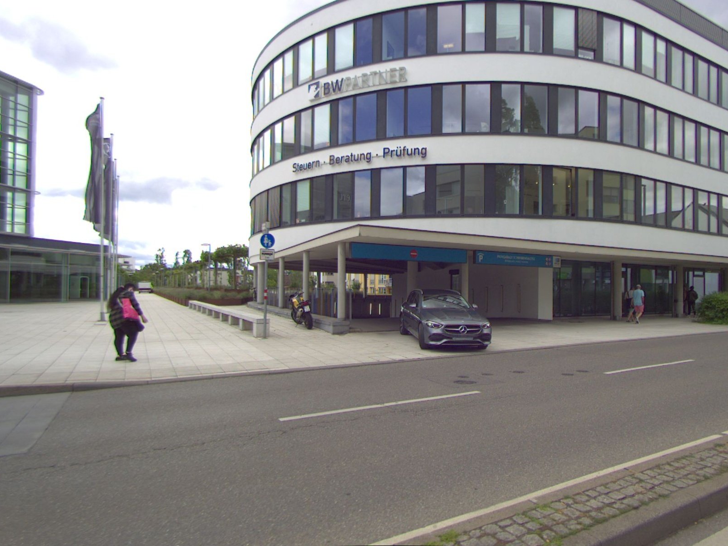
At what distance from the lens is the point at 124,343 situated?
9.40 metres

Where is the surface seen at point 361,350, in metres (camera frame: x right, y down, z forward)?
(-0.04, 1.68, 10.11)

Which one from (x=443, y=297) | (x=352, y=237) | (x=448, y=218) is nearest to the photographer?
(x=443, y=297)

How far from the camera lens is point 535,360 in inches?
350

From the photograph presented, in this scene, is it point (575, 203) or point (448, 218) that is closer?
point (448, 218)

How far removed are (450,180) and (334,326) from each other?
14.0 meters

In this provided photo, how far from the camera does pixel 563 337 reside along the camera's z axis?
12.7 meters

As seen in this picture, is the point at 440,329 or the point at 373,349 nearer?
the point at 373,349

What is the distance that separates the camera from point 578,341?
39.2 feet

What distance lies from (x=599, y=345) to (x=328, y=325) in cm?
793

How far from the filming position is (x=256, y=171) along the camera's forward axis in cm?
2828

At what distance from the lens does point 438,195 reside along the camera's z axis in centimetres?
2537

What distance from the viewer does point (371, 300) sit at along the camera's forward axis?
4987 centimetres

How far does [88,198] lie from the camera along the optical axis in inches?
762

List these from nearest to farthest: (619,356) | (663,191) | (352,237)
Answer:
(619,356), (352,237), (663,191)

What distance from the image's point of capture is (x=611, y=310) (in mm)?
21242

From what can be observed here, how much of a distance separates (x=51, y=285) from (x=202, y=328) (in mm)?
42178

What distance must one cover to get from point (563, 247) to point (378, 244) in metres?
7.42

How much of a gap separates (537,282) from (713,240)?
13344mm

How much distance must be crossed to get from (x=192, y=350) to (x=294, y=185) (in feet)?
53.1

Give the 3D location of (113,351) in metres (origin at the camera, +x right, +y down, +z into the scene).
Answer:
(-5.02, 1.51, 9.38)

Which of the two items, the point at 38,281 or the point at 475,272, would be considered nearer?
the point at 475,272

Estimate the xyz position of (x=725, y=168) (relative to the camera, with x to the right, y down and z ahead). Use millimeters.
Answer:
(21753, -6080, 25556)
